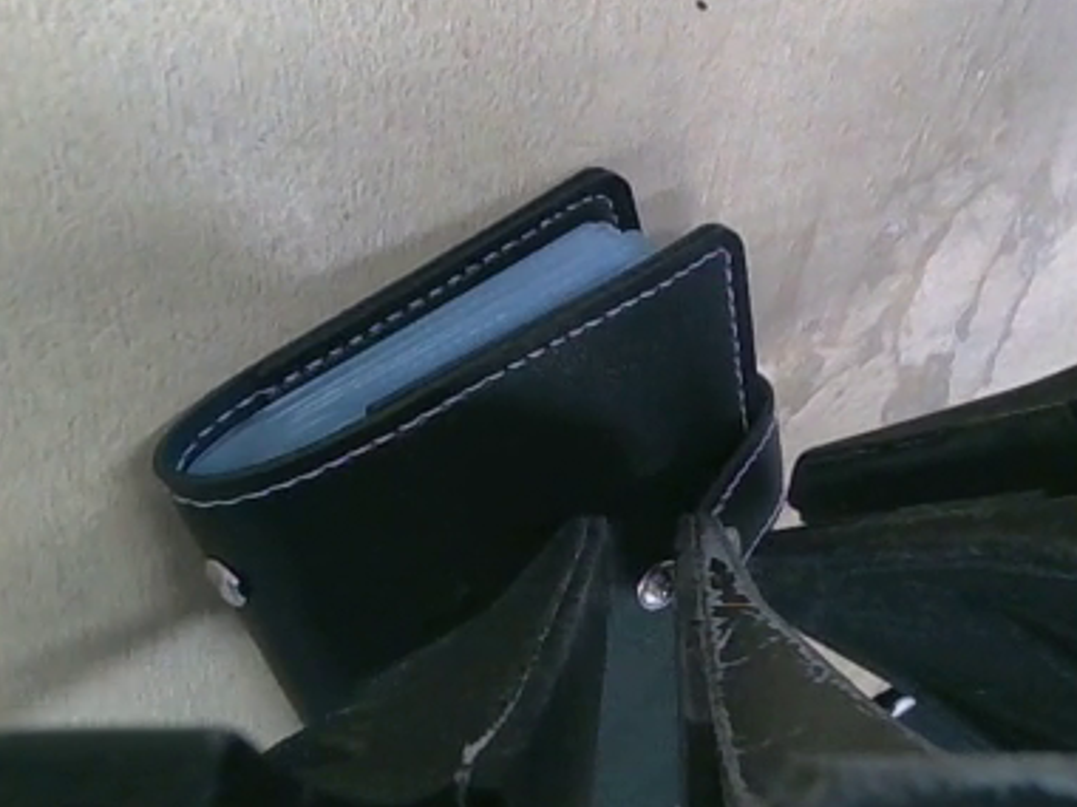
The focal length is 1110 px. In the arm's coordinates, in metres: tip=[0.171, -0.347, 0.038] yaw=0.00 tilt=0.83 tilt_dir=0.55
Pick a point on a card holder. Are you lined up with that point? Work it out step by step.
Card holder: at (358, 528)
Spot straight below the gripper: (600, 510)
Error right in the picture ≈ -0.034 m
Error up in the picture ≈ 0.011 m
Picture right, in the arm's axes = (cos(yaw), sin(yaw)) = (cos(0.00), sin(0.00)) = (1.000, 0.000)
Picture up, in the arm's axes = (-sin(yaw), cos(yaw)) = (0.000, 1.000)
Move = error right × picture right + error up × picture up = -0.034 × (1.000, 0.000) + 0.011 × (0.000, 1.000) = (-0.034, 0.011) m
New position = tip + move = (0.171, -0.347) + (-0.034, 0.011) = (0.137, -0.336) m
Distance to move = √((-0.034)² + 0.011²) = 0.036 m
Lined up (within 0.02 m)? 0.036 ≥ 0.02, so no
